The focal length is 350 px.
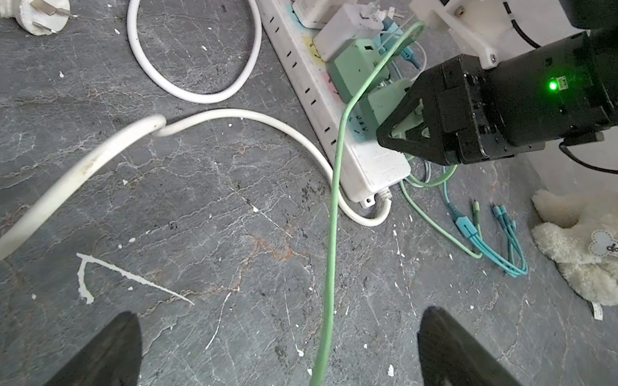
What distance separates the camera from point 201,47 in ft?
0.951

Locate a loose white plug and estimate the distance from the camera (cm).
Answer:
[37,7], 19.3 cm

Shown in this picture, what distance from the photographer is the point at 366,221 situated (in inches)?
13.03

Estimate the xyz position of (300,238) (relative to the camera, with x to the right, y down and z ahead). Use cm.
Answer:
(-0.8, 3.1, 28.4)

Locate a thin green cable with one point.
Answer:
[328, 271]

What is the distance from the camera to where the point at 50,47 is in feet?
0.682

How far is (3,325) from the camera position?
0.519ft

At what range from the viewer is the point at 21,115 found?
0.610ft

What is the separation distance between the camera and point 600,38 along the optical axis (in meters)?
0.191

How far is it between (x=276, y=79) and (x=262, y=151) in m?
0.087

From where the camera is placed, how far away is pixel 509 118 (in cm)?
23.2

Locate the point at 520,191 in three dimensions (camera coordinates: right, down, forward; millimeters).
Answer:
(341, -8, 601)

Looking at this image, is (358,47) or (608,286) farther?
(608,286)

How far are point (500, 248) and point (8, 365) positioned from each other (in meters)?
0.496

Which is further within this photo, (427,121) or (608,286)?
(608,286)

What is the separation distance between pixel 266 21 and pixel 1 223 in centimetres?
28.2

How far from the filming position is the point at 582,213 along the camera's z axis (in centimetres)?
55.6

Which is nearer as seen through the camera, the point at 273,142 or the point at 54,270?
the point at 54,270

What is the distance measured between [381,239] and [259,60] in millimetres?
199
